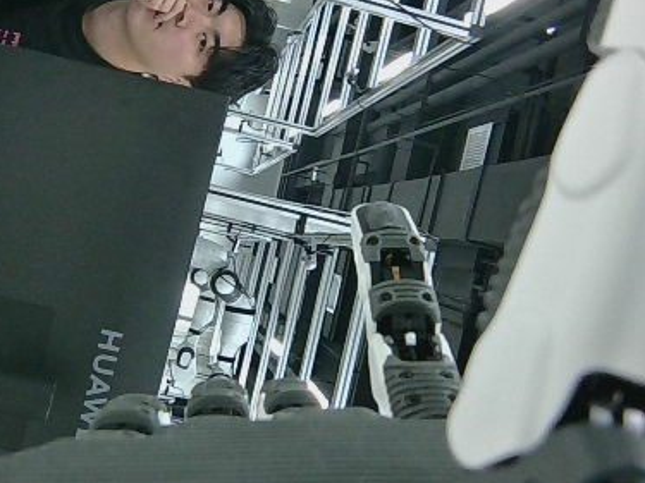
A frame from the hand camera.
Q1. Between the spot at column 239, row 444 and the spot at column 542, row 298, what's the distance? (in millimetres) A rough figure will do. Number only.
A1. 37

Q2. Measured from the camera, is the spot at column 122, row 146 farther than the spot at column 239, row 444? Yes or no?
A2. Yes

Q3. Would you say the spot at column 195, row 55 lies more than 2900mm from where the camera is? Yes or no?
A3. No

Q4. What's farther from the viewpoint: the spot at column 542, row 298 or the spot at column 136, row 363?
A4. spot at column 136, row 363

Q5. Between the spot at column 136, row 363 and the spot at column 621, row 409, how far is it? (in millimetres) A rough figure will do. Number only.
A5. 611

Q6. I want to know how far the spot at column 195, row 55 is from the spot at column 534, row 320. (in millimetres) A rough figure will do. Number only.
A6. 1206

